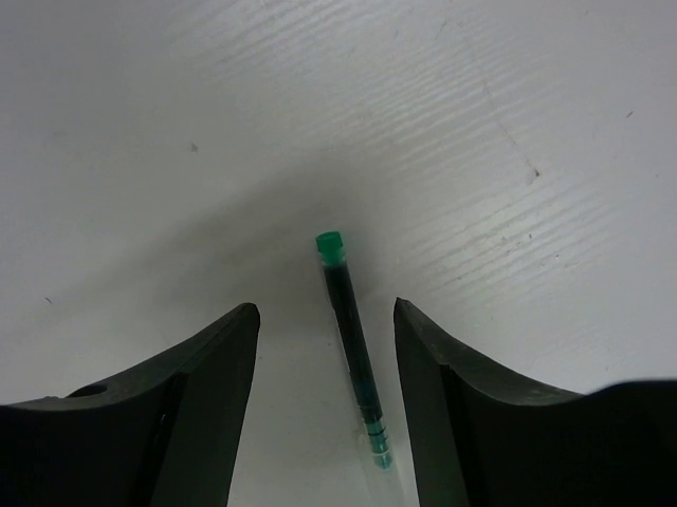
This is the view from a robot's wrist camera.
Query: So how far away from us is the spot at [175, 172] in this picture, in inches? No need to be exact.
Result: 6 in
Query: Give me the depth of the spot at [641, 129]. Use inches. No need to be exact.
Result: 6 in
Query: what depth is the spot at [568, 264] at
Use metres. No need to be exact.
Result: 0.17 m
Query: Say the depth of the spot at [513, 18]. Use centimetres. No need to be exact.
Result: 14 cm
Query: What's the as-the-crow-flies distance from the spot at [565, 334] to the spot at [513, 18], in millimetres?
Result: 127 mm
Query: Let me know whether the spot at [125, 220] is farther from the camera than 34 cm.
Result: Nope
